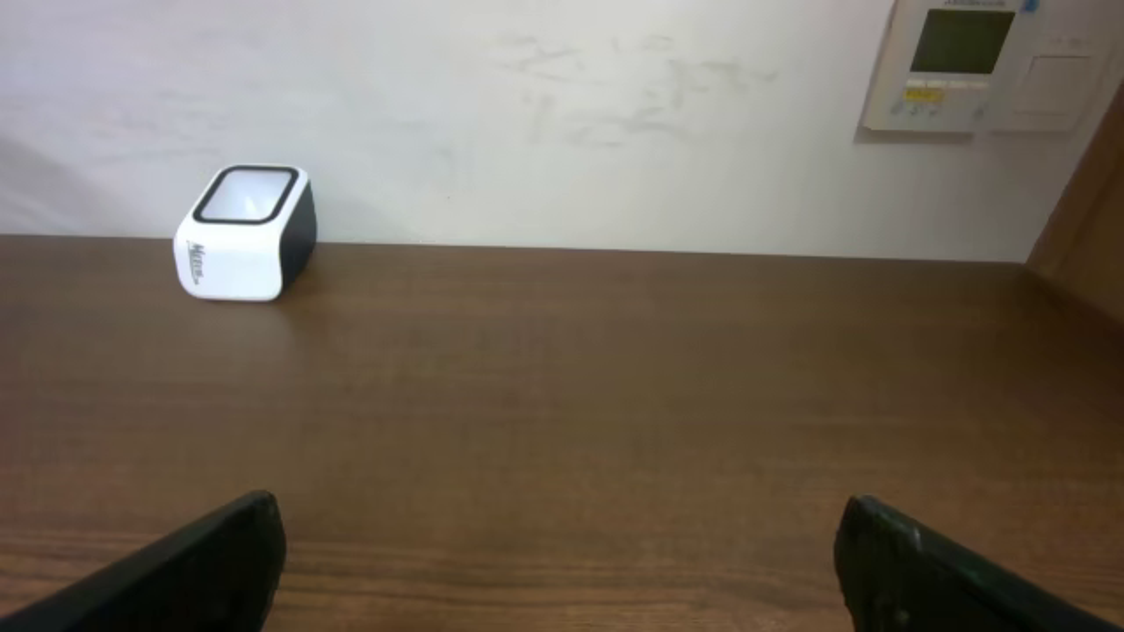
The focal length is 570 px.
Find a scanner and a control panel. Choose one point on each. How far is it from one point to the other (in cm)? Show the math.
Scanner: at (246, 232), depth: about 47.9 cm
Control panel: at (984, 65), depth: about 53.8 cm
Offset in the image plane: about 69.1 cm
Depth offset = 53.8 - 47.9 = 5.9 cm
Straight-line distance = sqrt(offset in the image plane^2 + depth offset^2) = sqrt(69.1^2 + 5.9^2) = 69.4 cm
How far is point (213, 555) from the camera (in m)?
0.076
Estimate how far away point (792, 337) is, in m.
0.487
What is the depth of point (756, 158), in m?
0.586
